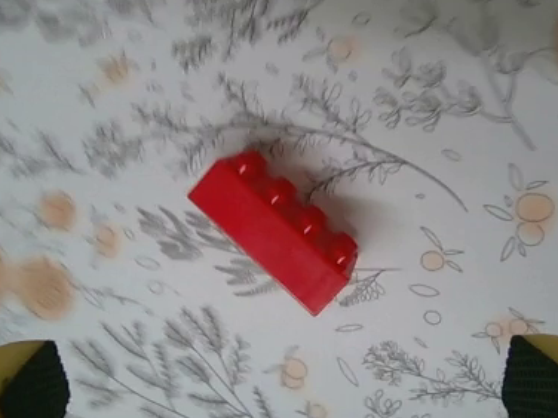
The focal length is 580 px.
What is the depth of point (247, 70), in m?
0.234
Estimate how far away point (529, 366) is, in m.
0.087
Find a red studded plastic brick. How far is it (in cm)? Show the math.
Location: (253, 205)
Edges: (213, 167), (343, 286)
Size in pixels = √((343 - 213)² + (286 - 167)²) = 176 px
Real size ≈ 6.2 cm
Depth = focal length × real size / size in pixels = 580 × 6.2 / 176 = 20.4 cm
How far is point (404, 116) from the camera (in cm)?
22.1
